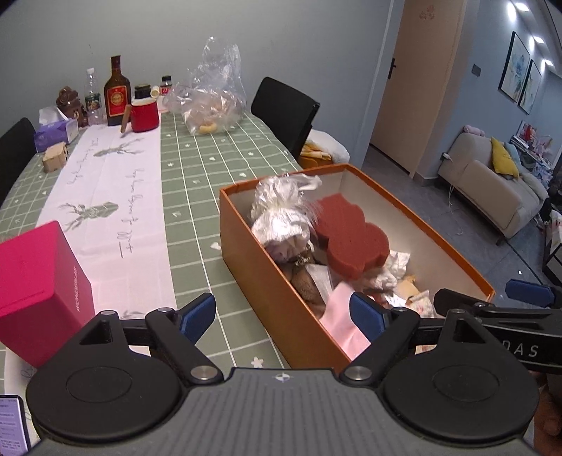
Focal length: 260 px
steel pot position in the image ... not in this picture
